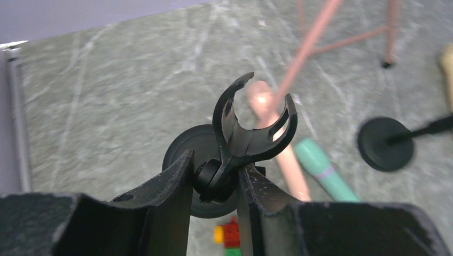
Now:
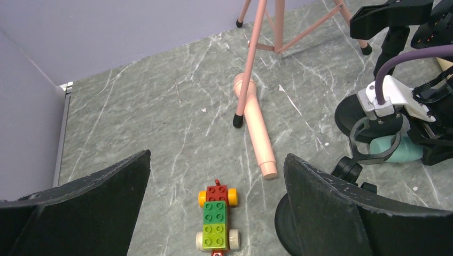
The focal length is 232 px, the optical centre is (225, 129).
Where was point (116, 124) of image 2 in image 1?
[99, 124]
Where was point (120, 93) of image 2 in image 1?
[97, 76]
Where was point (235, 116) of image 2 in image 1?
hidden
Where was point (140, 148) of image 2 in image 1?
[136, 163]
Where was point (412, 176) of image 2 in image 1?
hidden
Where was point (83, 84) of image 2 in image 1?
[37, 51]
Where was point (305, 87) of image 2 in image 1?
[322, 102]
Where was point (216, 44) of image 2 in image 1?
[222, 17]
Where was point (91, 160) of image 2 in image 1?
[73, 174]
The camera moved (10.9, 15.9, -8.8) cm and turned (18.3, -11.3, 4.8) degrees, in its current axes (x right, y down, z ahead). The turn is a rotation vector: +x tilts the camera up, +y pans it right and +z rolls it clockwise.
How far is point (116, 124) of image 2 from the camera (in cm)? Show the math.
In image 1: (99, 124)
Lens distortion: small
Corrected for the turn = (99, 124) rotated by (-18.3, 11.3, -4.8) degrees = (152, 206)
Parallax in y = 206 - 124 = 82 px
Pixels from centre = 206 - 129 = 77 px
Depth = (focal length × move down - pixels from centre × move ahead) / parallax = (232 × 15.9 - 77 × (-8.8)) / 82 = (3688.8 - (-677.6)) / 82 = 4366.4 / 82 = 53.2 cm
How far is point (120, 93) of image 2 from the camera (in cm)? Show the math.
In image 1: (97, 76)
Lens distortion: small
Corrected for the turn = (97, 76) rotated by (-18.3, 11.3, -4.8) degrees = (152, 160)
Parallax in y = 160 - 93 = 67 px
Pixels from centre = 160 - 129 = 31 px
Depth = (focal length × move down - pixels from centre × move ahead) / parallax = (232 × 15.9 - 31 × (-8.8)) / 67 = (3688.8 - (-272.8)) / 67 = 3961.6 / 67 = 59.1 cm
